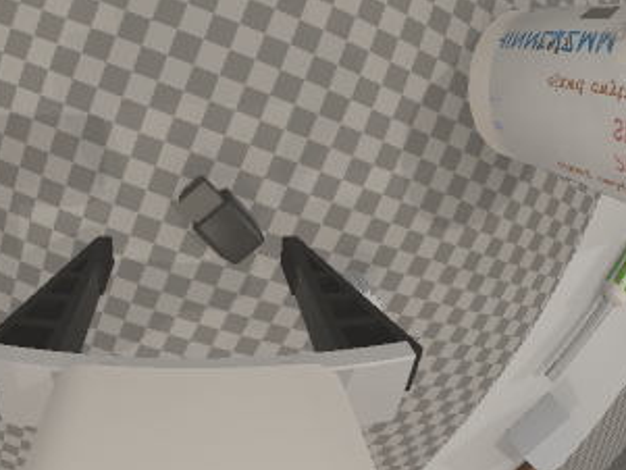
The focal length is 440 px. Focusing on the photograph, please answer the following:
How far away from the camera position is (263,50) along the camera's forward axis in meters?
0.15

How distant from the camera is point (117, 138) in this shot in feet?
0.48

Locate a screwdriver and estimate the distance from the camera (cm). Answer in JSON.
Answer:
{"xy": [614, 294], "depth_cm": 25.2}

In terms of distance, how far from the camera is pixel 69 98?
0.447 ft

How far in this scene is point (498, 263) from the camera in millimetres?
224

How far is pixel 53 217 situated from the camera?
0.15m

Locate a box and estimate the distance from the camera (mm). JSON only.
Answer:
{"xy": [545, 433], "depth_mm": 278}

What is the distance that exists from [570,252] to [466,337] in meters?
0.08

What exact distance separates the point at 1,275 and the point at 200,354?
9.7 centimetres

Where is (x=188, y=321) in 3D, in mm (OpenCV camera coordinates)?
(-53, 39, 187)

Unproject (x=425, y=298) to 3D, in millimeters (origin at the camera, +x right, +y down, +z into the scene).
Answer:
(57, 33, 218)

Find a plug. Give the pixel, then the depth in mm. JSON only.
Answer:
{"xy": [221, 221], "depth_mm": 154}

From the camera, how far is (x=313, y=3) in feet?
0.48

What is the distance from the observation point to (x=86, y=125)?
0.14 meters

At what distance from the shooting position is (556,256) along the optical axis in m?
0.24
